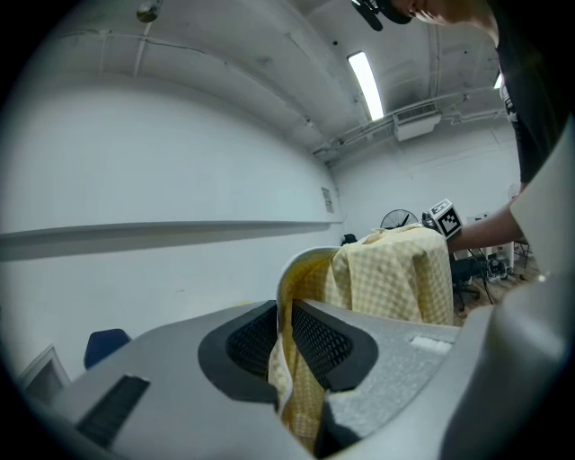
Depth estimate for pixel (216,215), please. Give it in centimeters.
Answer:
105.9 centimeters.
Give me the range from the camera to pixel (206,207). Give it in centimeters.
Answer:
100.6 centimeters.
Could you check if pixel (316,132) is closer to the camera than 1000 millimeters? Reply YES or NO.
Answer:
NO.
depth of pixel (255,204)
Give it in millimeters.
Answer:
1390 millimeters.
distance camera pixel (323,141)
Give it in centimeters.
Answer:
241.8 centimeters.
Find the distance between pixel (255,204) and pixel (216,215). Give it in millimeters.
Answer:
449 millimeters.
